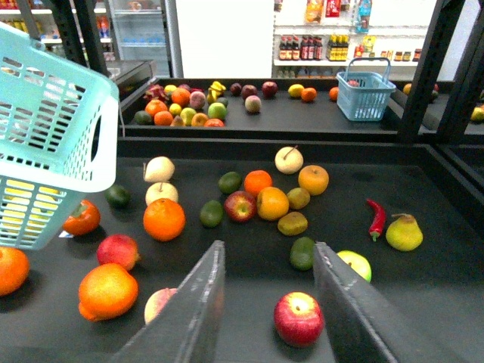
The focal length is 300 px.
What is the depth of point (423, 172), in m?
0.985
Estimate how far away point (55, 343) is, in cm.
51.1
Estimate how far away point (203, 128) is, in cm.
115.2
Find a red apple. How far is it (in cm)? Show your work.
Position in the image: (298, 318)
Opposite edges: (298, 292), (298, 346)
Size in pixels = 346 - 292 = 54 px
Physical size ≈ 8.4 cm
Distance = focal length × physical size / size in pixels = 300 × 8.4 / 54 = 46.7 cm
